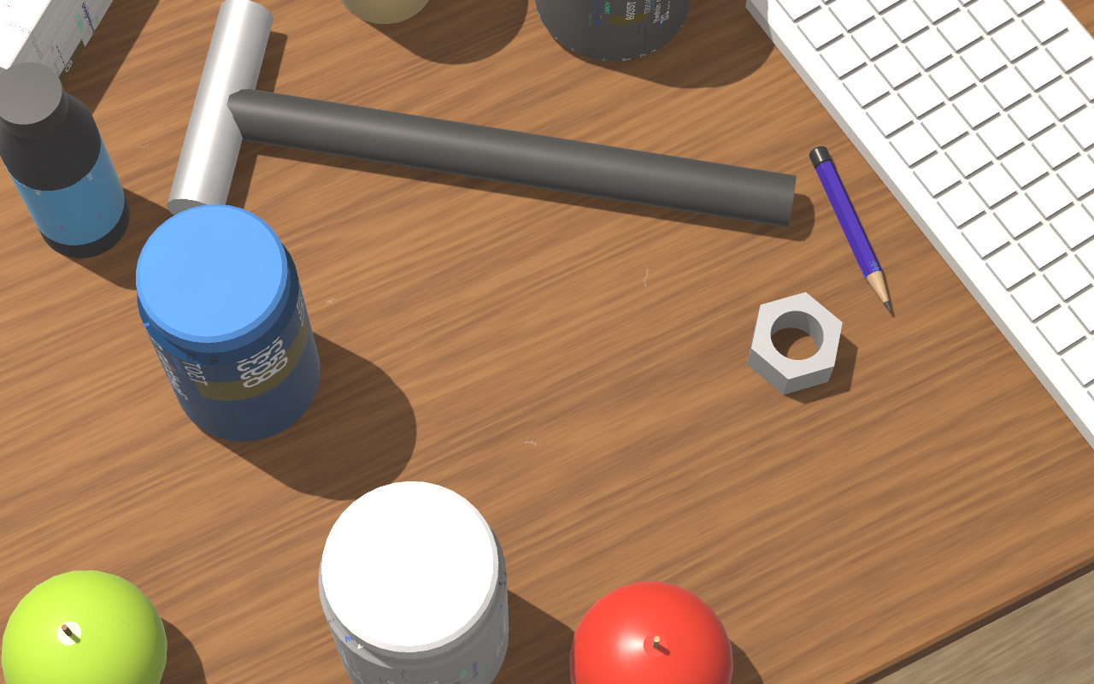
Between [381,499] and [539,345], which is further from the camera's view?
[539,345]

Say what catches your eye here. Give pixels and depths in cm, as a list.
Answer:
- bottle (60,163): 89.4 cm
- pencil (849,221): 97.7 cm

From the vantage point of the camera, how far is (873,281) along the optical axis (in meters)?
0.967

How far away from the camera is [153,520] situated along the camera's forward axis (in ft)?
3.045

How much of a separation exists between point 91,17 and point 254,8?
0.272ft

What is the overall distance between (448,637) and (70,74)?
385mm

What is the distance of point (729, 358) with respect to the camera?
3.148ft

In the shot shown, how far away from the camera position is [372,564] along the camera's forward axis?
2.630ft

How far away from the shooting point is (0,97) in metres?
0.871

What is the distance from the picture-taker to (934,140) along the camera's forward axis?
3.238ft

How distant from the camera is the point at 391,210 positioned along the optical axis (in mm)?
987

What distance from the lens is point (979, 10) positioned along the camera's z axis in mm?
1011

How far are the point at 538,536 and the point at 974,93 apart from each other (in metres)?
0.304

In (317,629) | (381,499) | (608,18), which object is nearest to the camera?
(381,499)

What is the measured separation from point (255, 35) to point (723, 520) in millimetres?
326

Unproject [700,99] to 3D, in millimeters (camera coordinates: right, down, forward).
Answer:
(76, -119, 1011)

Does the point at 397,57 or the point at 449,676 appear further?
the point at 397,57

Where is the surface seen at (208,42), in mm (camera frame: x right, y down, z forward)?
(-168, -149, 1021)
